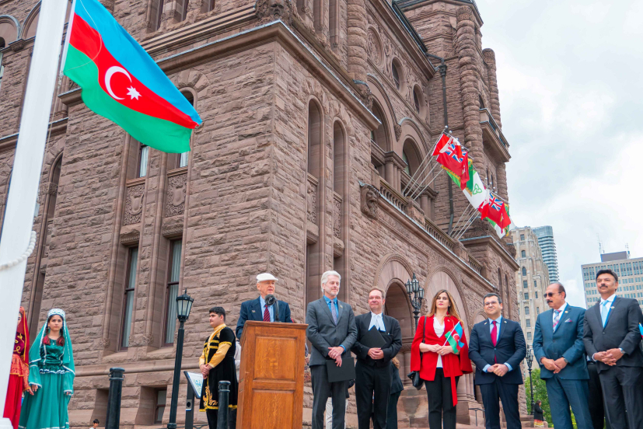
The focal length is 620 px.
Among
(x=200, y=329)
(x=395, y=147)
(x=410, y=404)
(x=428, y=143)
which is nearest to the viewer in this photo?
(x=200, y=329)

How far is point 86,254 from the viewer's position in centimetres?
1599

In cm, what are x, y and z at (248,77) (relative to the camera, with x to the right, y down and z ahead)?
(-177, -333, 1503)

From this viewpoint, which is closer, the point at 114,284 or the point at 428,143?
the point at 114,284

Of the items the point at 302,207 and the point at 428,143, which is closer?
the point at 302,207

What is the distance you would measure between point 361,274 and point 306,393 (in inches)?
190

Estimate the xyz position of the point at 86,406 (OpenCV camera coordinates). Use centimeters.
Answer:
(-542, 443, 1440)

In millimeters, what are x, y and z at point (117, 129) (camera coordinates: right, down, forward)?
(-5500, -2291, 16775)

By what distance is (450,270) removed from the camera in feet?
80.7

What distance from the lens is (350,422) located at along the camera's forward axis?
14578mm

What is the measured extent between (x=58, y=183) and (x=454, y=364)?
48.6ft

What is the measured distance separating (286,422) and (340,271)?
1007 cm

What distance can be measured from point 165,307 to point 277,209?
3667mm

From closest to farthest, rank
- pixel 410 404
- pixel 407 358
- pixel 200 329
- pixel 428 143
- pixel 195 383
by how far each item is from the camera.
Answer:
pixel 195 383
pixel 200 329
pixel 410 404
pixel 407 358
pixel 428 143

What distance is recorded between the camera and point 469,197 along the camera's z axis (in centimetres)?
2382

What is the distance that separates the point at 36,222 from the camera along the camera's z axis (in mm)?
18858

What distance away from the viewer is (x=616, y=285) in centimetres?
750

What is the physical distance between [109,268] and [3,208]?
718cm

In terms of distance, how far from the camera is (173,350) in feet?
45.0

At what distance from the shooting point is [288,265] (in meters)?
13.8

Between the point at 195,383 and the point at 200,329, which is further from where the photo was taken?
the point at 200,329

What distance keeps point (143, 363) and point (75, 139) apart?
7.13 metres

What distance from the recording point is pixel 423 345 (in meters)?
7.71
